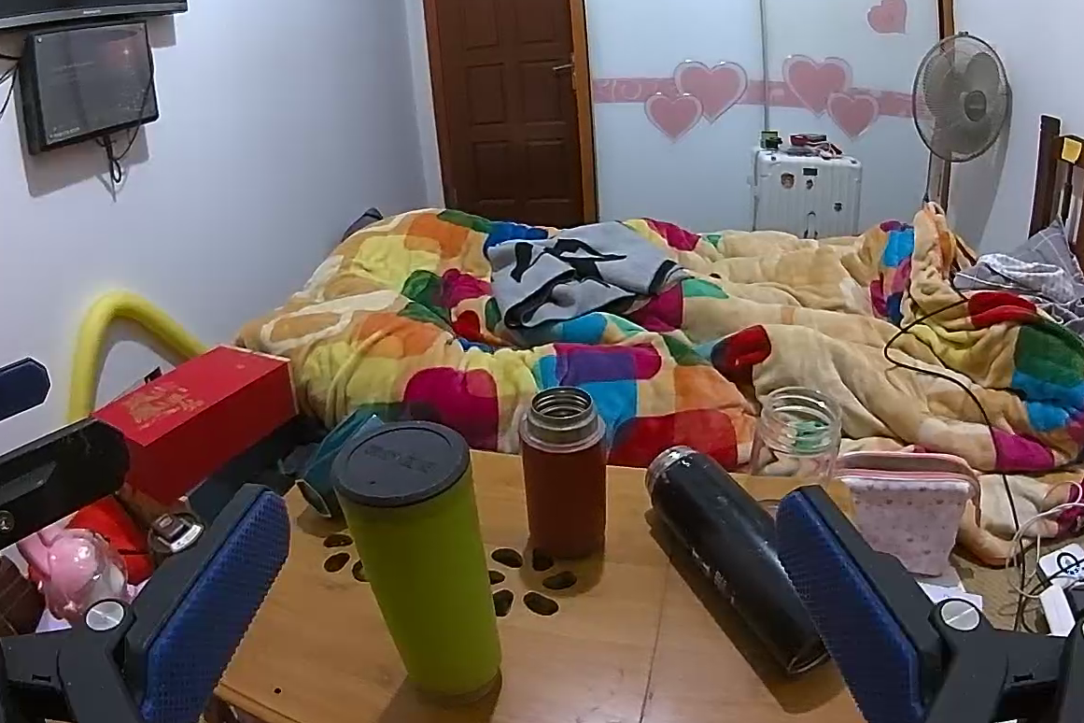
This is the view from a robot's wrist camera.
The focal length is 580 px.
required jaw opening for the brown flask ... 0.058 metres
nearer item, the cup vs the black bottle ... the cup
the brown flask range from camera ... 0.389 metres
